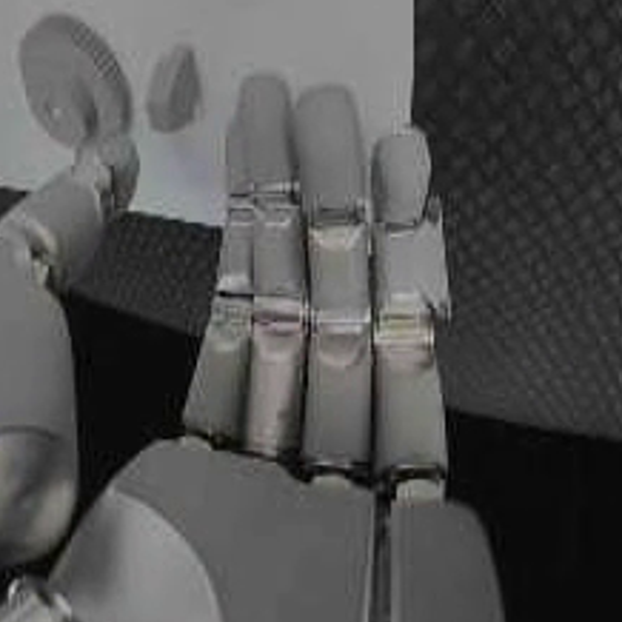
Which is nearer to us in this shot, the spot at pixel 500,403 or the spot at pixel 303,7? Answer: the spot at pixel 303,7
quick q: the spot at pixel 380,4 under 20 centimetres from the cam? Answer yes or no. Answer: yes
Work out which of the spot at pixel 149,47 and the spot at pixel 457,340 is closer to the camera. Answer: the spot at pixel 149,47
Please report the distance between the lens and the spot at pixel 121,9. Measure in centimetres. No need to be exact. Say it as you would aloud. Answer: eleven centimetres
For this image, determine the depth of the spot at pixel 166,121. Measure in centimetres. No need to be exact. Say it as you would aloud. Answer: twelve centimetres
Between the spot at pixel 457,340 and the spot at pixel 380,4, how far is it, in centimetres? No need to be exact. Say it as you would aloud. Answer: fifteen centimetres
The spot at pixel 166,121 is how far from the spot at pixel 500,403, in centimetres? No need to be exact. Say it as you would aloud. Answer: twenty-four centimetres
